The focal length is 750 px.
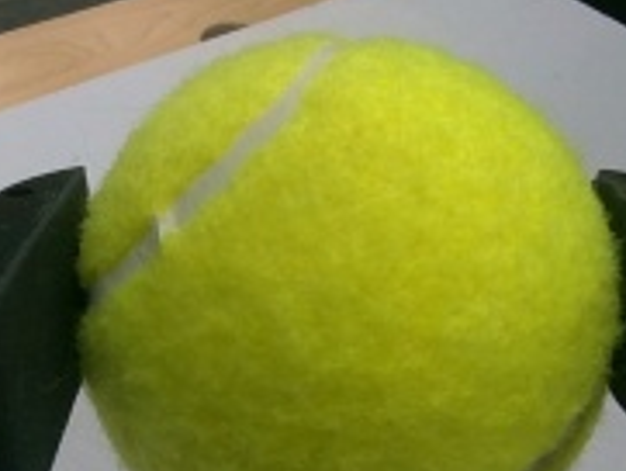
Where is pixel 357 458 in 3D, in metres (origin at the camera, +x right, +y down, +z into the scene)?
(0.005, 0.024, 0.080)

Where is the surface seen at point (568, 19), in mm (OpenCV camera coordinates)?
(194, -163, 588)

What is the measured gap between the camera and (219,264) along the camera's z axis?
0.08 m

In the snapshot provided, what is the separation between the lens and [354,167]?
0.265 ft

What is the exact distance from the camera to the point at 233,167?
83 millimetres

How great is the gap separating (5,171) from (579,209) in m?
0.33

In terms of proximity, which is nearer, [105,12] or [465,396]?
[465,396]

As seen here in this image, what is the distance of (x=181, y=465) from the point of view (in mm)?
88

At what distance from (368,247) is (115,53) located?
45.7 centimetres

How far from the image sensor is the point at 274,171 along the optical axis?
0.266ft

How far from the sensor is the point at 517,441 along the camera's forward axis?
8.4 centimetres

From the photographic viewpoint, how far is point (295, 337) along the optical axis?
7.8cm

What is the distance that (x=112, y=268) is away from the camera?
92mm

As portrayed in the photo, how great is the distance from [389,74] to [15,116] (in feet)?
1.16

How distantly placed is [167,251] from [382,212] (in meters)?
0.02

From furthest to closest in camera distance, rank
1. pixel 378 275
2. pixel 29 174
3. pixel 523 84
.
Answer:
pixel 523 84 → pixel 29 174 → pixel 378 275

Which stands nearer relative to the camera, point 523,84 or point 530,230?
point 530,230

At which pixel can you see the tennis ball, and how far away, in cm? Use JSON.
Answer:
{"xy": [344, 303], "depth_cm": 7.8}
